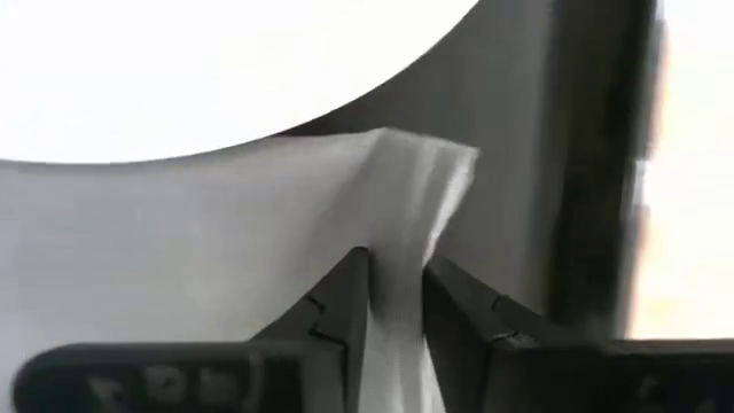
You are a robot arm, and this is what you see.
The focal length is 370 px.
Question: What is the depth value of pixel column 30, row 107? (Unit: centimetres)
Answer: 9.3 cm

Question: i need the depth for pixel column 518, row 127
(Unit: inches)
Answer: 5.6 in

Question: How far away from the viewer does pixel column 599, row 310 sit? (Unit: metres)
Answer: 0.149 m

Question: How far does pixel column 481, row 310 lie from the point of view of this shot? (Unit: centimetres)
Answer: 7.0 cm

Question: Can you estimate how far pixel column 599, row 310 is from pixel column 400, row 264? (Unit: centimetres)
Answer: 9.7 cm

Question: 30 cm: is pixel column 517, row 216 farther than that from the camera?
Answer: no

